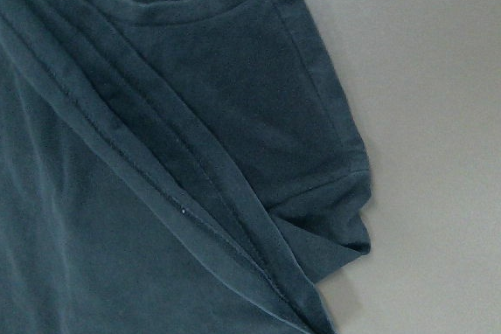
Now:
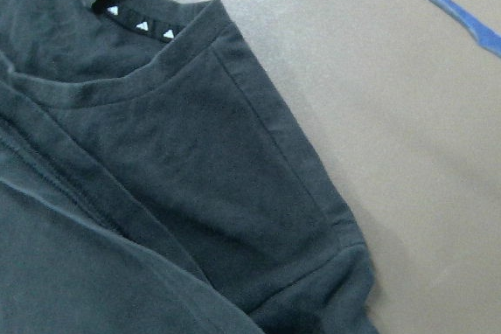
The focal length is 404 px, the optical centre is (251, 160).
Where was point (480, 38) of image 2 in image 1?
out of view
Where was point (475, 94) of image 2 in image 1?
out of view
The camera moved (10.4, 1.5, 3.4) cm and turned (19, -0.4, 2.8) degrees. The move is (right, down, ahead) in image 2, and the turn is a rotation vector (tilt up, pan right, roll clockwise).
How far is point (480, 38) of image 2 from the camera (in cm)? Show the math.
Same point in image 1: out of view, so can't triangulate
Depth by eye ~ 18.6 cm
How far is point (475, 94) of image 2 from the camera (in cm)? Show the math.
Same point in image 1: out of view, so can't triangulate
Depth by eye ~ 18.3 cm
